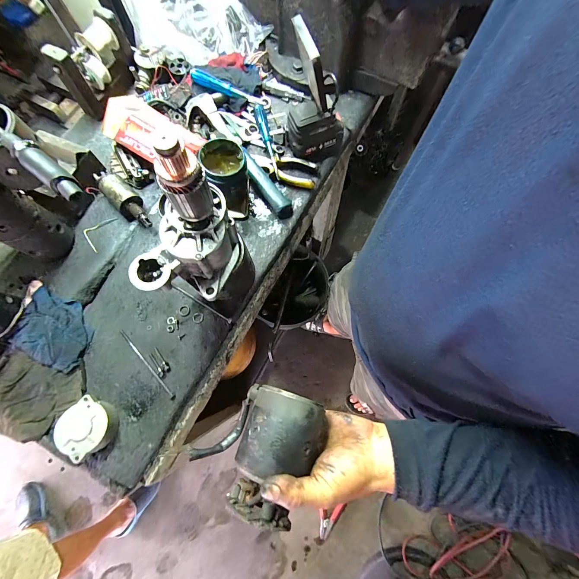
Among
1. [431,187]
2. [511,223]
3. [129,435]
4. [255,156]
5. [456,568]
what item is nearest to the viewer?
[511,223]

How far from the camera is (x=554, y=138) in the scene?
0.522ft

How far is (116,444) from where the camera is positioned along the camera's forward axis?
487 mm

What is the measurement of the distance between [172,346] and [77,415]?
177mm

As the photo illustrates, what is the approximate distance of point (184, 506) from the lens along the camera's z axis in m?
1.158

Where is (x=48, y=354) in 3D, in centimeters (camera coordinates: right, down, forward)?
(-43.4, 11.6, 50.5)

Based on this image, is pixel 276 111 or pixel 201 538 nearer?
pixel 276 111

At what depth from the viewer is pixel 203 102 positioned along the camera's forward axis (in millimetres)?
623

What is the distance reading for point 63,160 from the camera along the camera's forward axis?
20.97 inches

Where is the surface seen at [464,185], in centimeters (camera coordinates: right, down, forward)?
(13.2, -7.8, 21.1)

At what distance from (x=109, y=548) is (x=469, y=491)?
148.7 cm

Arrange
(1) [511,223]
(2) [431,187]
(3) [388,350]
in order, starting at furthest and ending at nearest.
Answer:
1. (3) [388,350]
2. (2) [431,187]
3. (1) [511,223]

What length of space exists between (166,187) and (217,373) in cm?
37.5

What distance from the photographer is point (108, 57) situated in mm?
599

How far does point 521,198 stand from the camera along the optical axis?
0.572 ft

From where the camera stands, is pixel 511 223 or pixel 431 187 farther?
pixel 431 187

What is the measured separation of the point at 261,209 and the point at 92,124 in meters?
0.446

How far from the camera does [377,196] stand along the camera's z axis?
4.776 ft

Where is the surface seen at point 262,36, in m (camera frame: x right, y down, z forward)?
(-0.061, -0.576, 0.640)

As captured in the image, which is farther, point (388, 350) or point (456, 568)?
point (456, 568)

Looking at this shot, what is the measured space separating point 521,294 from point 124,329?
0.599 m

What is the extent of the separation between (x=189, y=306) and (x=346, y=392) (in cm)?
94.3

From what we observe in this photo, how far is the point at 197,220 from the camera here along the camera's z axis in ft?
1.225
